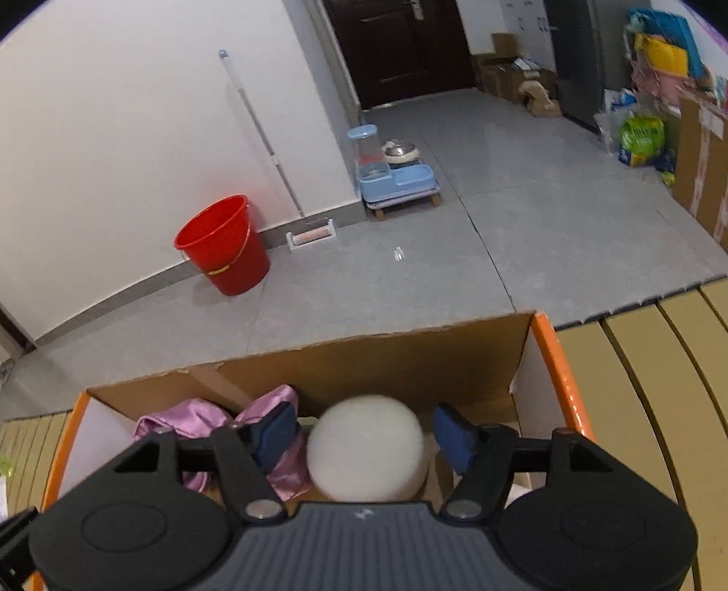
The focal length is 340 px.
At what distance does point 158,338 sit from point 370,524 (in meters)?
1.533

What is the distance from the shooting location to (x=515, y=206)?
3.914ft

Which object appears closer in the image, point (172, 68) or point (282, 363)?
point (282, 363)

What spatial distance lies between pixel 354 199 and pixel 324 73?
576 mm

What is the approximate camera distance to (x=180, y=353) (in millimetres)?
1160

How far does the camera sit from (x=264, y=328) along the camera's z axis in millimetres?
1105

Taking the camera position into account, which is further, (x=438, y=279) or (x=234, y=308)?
(x=234, y=308)

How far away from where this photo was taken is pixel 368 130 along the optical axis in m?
1.196

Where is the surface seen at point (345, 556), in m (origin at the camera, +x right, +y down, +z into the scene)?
(-0.003, 0.041, 0.042)

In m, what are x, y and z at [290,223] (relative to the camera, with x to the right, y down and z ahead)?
(-0.303, -0.300, 1.373)

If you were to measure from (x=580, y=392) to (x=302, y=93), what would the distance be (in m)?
1.199

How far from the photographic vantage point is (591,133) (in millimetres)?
1571

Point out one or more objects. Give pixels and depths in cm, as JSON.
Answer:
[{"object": "white foam disc", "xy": [369, 450], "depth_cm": 15.3}]

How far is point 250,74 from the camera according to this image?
37.84 inches

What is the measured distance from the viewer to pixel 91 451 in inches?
7.29

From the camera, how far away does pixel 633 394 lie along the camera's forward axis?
0.155 metres

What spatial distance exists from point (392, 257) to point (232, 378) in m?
1.010

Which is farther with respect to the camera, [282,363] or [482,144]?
[482,144]
